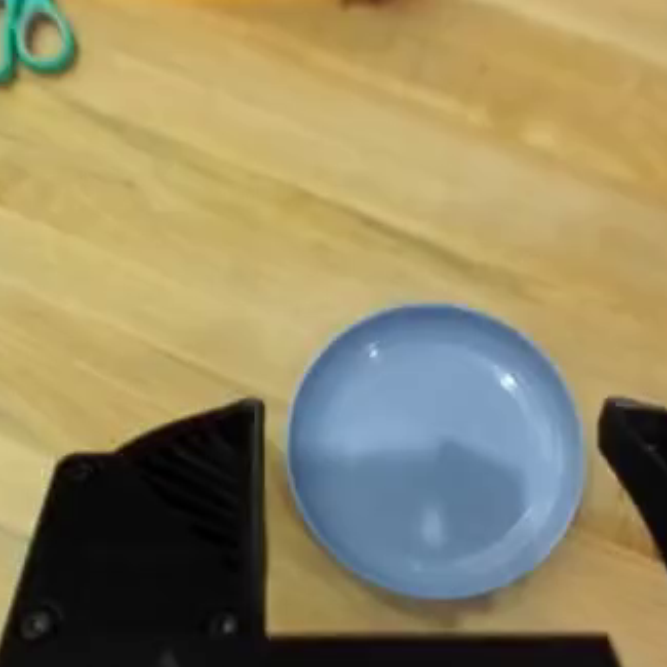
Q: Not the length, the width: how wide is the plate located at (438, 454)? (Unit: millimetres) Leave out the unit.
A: 175
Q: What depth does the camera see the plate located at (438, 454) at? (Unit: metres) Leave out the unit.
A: 0.460
